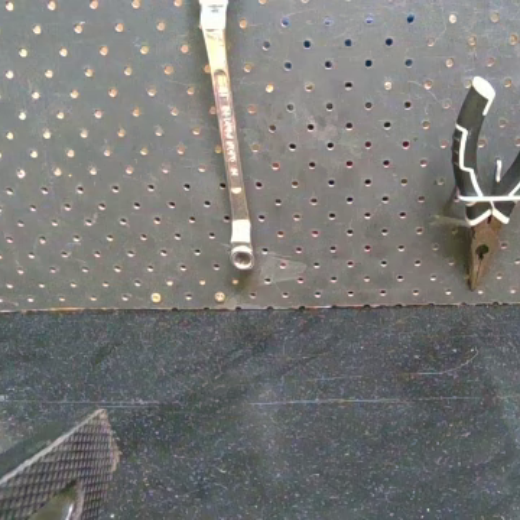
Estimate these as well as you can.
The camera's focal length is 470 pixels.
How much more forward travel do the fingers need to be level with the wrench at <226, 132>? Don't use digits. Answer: twenty-three centimetres
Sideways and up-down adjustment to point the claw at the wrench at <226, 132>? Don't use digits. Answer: left by eight centimetres and up by one centimetre
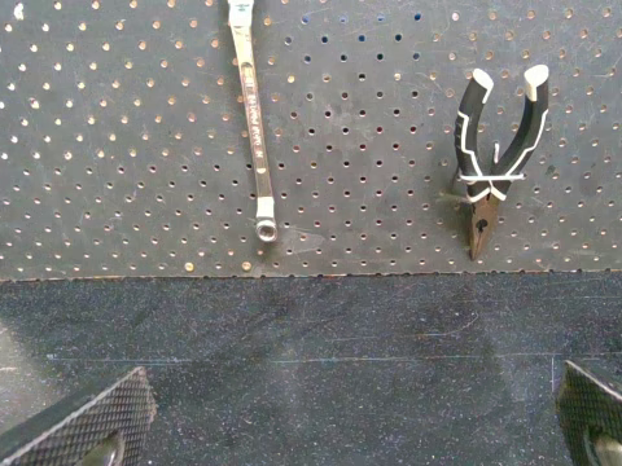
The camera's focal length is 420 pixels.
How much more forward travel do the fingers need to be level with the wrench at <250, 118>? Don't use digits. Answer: twenty-three centimetres
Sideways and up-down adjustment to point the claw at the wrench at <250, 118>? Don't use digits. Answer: left by eight centimetres and up by one centimetre
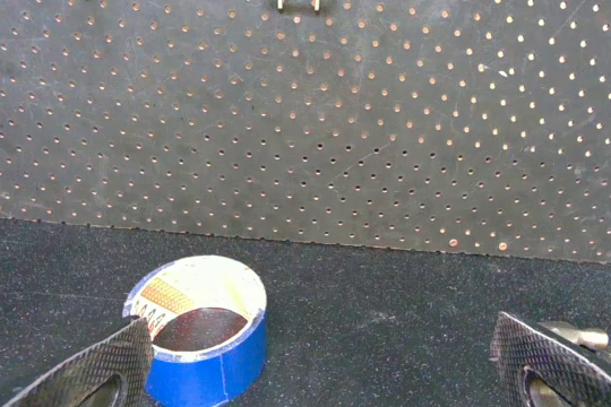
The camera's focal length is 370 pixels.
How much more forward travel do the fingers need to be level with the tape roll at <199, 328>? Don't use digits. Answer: thirteen centimetres
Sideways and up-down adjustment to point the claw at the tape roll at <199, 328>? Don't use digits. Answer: left by ten centimetres and down by fourteen centimetres
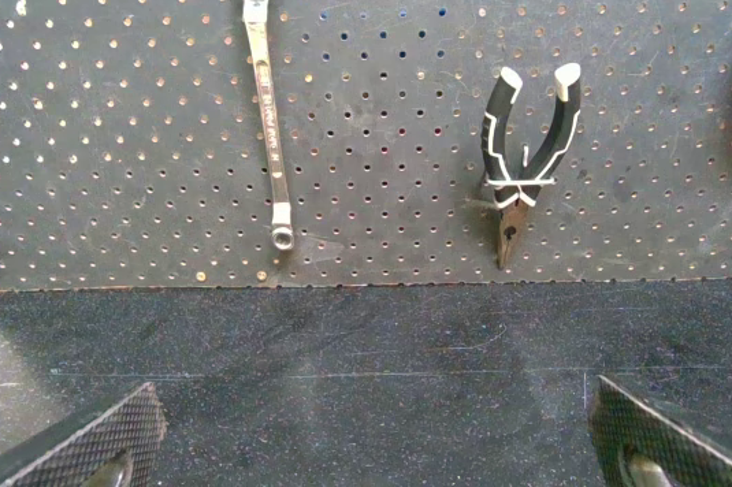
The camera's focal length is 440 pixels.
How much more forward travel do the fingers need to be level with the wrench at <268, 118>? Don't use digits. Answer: twenty-three centimetres
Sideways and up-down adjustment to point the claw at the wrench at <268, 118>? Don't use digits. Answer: left by eight centimetres and up by one centimetre
